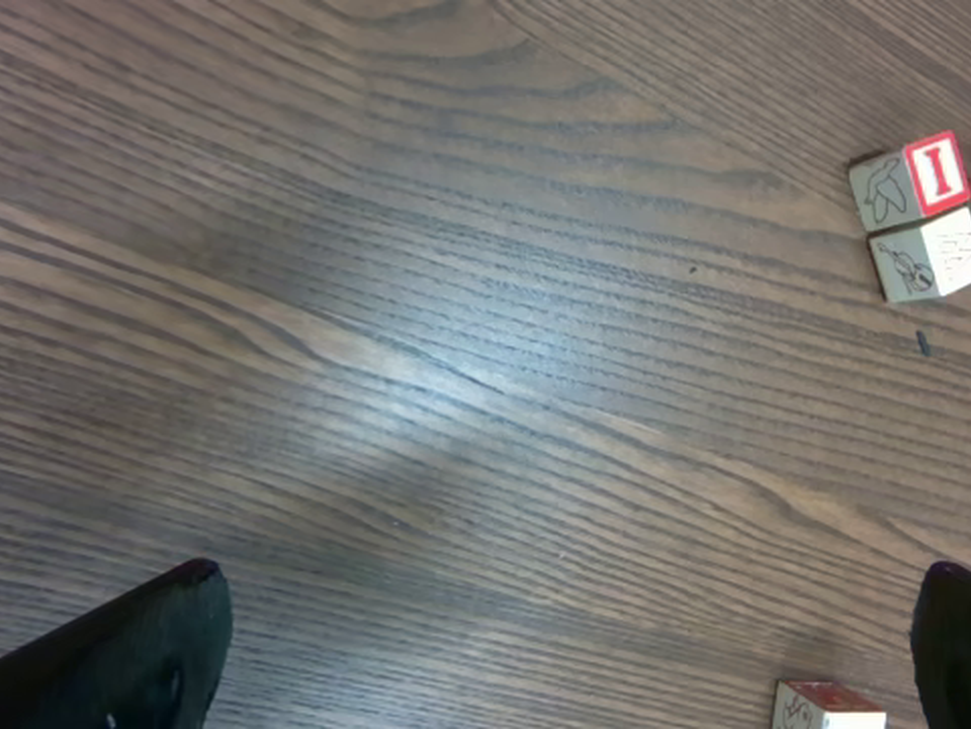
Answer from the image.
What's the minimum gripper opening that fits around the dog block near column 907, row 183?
29 millimetres.

